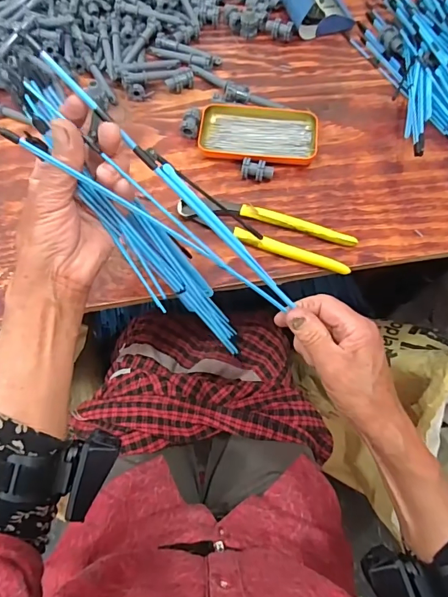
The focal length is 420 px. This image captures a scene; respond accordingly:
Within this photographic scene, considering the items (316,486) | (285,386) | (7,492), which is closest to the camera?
(7,492)

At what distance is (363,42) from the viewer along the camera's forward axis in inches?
23.76

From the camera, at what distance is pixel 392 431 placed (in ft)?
1.108

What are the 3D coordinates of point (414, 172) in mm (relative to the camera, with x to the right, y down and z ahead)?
(237, -157, 520)

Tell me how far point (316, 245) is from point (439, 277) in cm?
79.4

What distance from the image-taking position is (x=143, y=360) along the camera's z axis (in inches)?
25.76

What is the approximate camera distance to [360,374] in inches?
13.53

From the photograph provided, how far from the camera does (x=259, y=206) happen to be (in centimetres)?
50.2

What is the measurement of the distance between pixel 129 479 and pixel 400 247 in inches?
17.82

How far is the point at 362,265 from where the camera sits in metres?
0.480

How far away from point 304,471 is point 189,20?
659 millimetres

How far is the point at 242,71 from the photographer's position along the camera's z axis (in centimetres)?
58.7

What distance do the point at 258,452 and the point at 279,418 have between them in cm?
5.6

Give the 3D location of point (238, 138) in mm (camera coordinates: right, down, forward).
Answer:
(18, -204, 530)

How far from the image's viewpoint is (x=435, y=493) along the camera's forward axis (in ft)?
1.109

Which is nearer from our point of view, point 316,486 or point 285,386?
point 316,486

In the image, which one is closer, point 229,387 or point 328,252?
point 328,252

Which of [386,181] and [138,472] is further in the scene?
[138,472]

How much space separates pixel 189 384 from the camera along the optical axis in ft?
2.031

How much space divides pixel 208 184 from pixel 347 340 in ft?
0.882

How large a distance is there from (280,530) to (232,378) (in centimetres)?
21.0

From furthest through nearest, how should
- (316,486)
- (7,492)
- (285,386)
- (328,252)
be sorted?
(285,386) → (316,486) → (328,252) → (7,492)

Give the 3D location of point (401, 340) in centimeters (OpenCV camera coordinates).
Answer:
(36.1, 8.4, 85.8)
